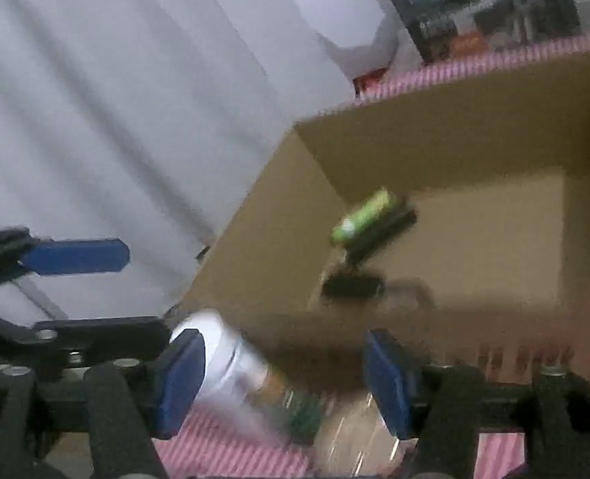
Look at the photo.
**Question:** Depth comparison between the spot at (287, 460) and the spot at (17, 108): which is farther? Answer in JSON.
**Answer:** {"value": "spot at (17, 108)"}

**Question:** Of the two, the spot at (106, 406) and the spot at (140, 200), which one is farther back? Answer in JSON.
**Answer:** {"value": "spot at (140, 200)"}

**Question:** Out of the spot at (476, 51) and the spot at (281, 431), which is closer in? Answer in JSON.
**Answer:** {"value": "spot at (281, 431)"}

**Question:** distance camera the spot at (408, 150)
[mm] Answer in JSON.
**Answer:** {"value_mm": 431}

**Question:** Tell me how far it is between the spot at (106, 406) and the spot at (140, 200). [mm] Answer in JSON.
**Answer:** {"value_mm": 1299}

